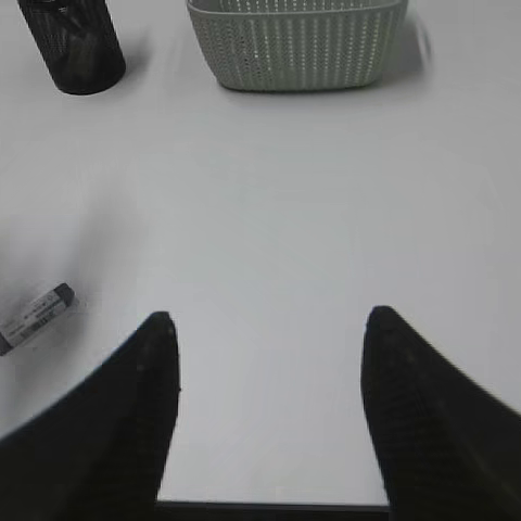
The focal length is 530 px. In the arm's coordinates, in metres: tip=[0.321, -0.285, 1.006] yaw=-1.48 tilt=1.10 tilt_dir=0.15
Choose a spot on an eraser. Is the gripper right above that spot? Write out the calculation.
Eraser: at (33, 317)
Going straight down, the gripper lands: below the image
Error right in the image ≈ -0.187 m
Error up in the image ≈ 0.140 m
Image right, in the arm's axes = (cos(yaw), sin(yaw)) = (cos(-1.48), sin(-1.48)) = (0.091, -0.996)
Image up, in the arm's axes = (-sin(yaw), cos(yaw)) = (0.996, 0.091)
Move = error right × image right + error up × image up = -0.187 × (0.091, -0.996) + 0.140 × (0.996, 0.091) = (0.122, 0.199) m
Goal = tip + move = (0.321, -0.285) + (0.122, 0.199) = (0.443, -0.086) m
Length of the move = √(0.122² + 0.199²) = 0.233 m
Lined up (within 0.02 m)? 0.233 ≥ 0.02, so no
